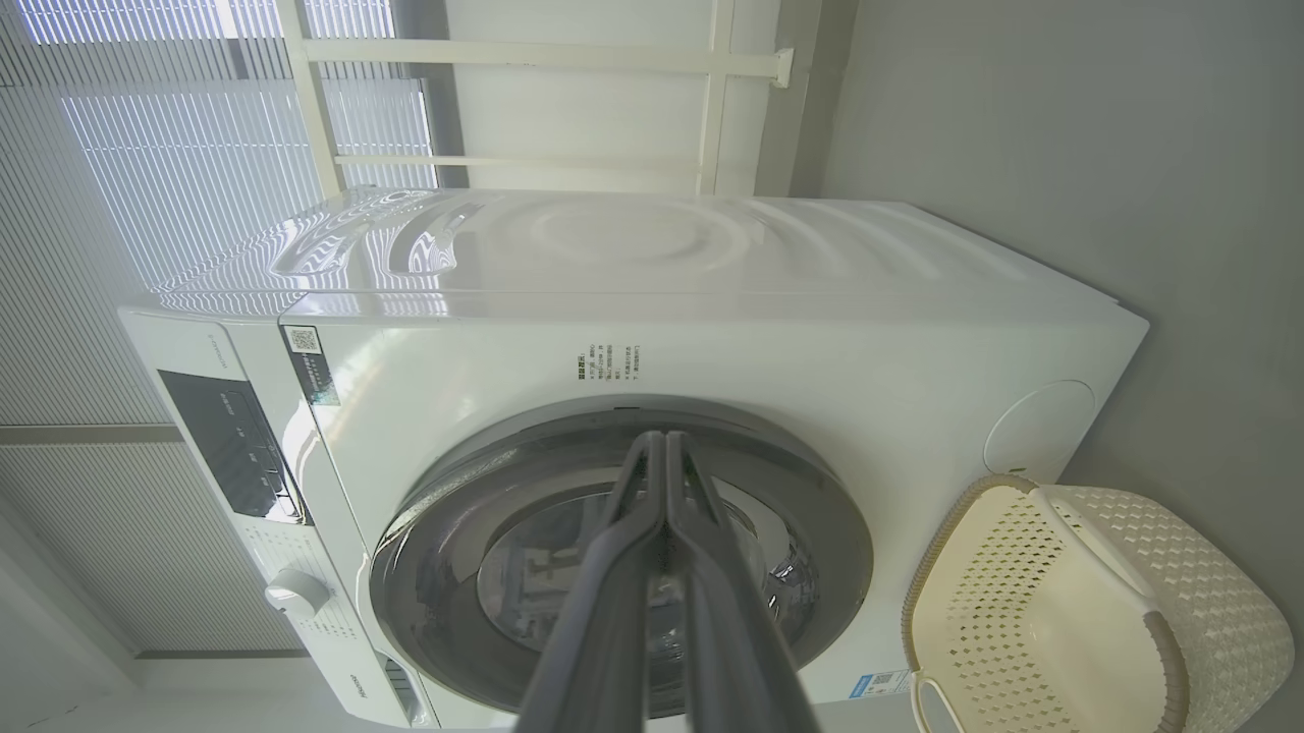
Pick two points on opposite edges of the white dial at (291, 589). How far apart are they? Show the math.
Physical size: about 5.3 cm
Edge pixels: (276, 576), (317, 612)
Apparent size = sqrt((317 - 276)^2 + (612 - 576)^2) = 55 px
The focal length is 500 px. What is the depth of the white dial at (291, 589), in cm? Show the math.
Distance from the camera = focal length * physical size / apparent size = 500 * 5.3 / 55 = 48.2 cm
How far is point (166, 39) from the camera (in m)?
1.055
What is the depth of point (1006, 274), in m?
0.494
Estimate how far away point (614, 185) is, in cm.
121.2
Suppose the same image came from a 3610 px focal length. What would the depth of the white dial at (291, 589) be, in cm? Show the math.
Distance from the camera = focal length * physical size / apparent size = 3610 * 5.3 / 55 = 347.9 cm
